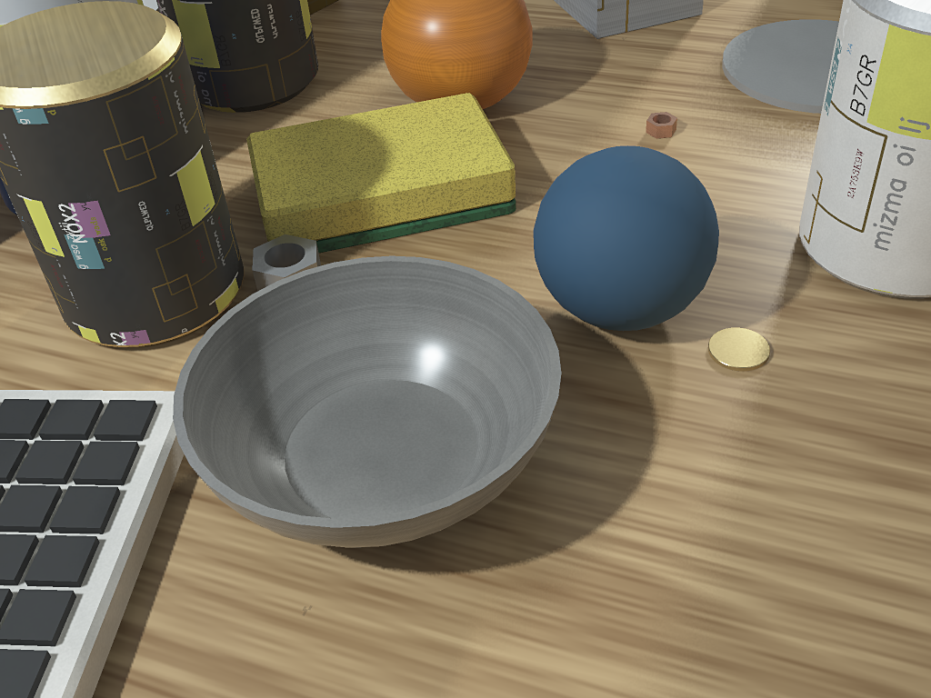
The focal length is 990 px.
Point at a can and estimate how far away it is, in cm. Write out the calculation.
Location: (115, 173)
Endpoints: (11, 201), (211, 148)
Size in pixels = sqrt((211 - 11)^2 + (201 - 148)^2) = 207 px
Actual size ≈ 7.1 cm
Distance = focal length * actual size / size in pixels = 990 * 7.1 / 207 = 34.0 cm
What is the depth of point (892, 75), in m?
0.32
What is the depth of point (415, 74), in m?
0.47
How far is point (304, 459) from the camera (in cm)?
33.1
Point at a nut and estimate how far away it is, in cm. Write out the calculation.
Location: (283, 257)
Endpoints: (252, 270), (316, 244)
Size in pixels = sqrt((316 - 252)^2 + (270 - 244)^2) = 69 px
Actual size ≈ 2.8 cm
Distance = focal length * actual size / size in pixels = 990 * 2.8 / 69 = 40.2 cm
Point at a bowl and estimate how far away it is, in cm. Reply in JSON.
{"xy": [368, 399], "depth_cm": 35.0}
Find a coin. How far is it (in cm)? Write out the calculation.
Location: (738, 349)
Endpoints: (708, 349), (769, 349)
Size in pixels = 769 - 708 = 61 px
Actual size ≈ 2.2 cm
Distance = focal length * actual size / size in pixels = 990 * 2.2 / 61 = 35.7 cm
